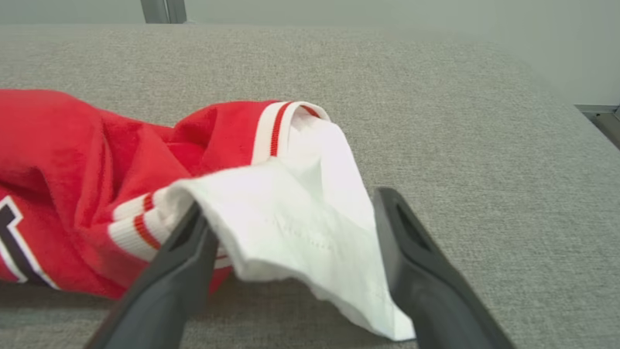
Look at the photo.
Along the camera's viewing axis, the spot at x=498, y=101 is 291mm out.
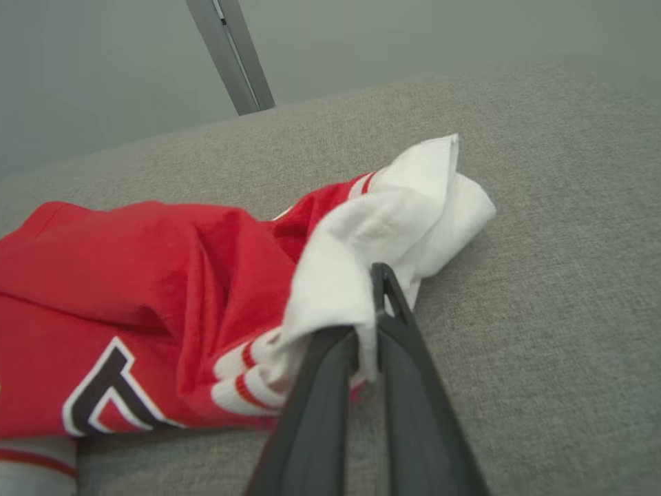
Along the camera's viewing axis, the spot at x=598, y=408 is 107mm out.
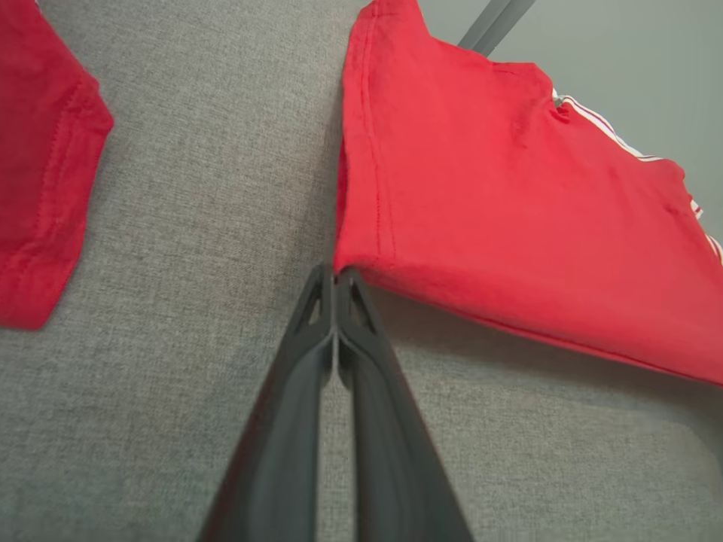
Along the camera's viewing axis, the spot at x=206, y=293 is 126mm out.
